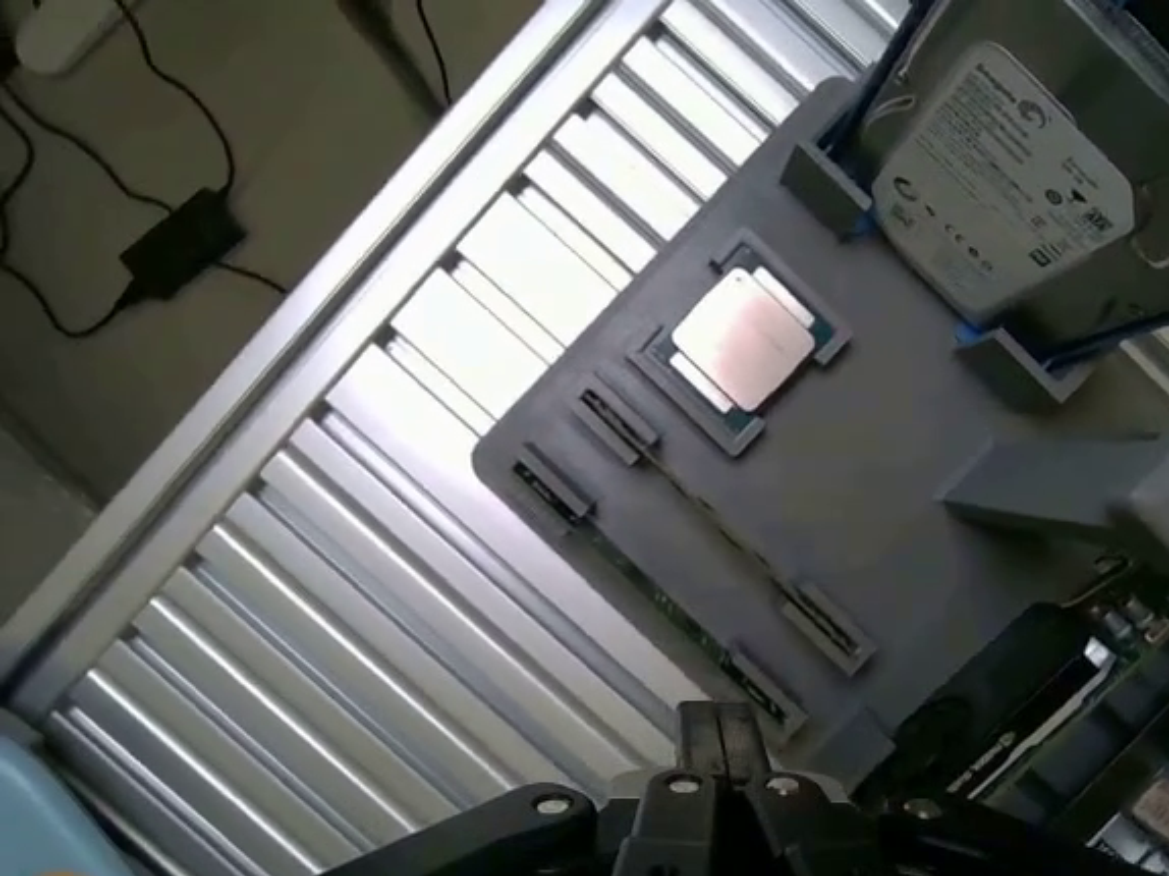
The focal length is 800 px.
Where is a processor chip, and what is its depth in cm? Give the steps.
Position in the image: (750, 343)
Edge pixels: (702, 300), (786, 380)
Size in pixels = √((786 - 702)² + (380 - 300)²) = 116 px
Actual size ≈ 4.2 cm
Depth = focal length · actual size / size in pixels = 800 · 4.2 / 116 = 29.0 cm
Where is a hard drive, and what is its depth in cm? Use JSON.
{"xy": [996, 174], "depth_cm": 21.8}
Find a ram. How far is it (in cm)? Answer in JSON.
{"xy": [673, 597], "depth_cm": 31.1}
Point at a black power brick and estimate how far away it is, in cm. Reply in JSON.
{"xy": [184, 239], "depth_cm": 115.3}
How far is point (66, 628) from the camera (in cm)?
32.6
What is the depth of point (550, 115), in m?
0.31
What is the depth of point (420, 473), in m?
0.32
